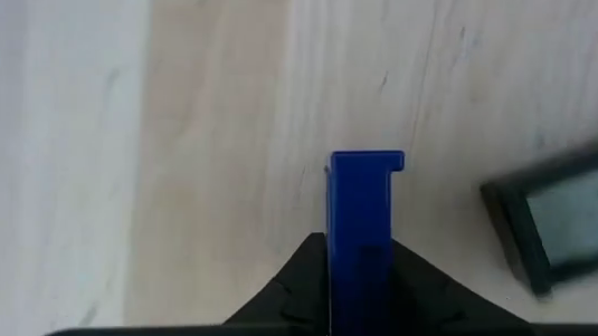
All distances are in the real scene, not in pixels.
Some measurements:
The distance of the spot at (510,60) from the spot at (520,92) is about 10 mm.
Of the spot at (0,219) and the spot at (477,224), the more distant from the viewpoint is the spot at (0,219).
The spot at (520,92) has a depth from the camera of 105 mm.
Judging by eye, the spot at (510,156) is 107 mm from the camera.
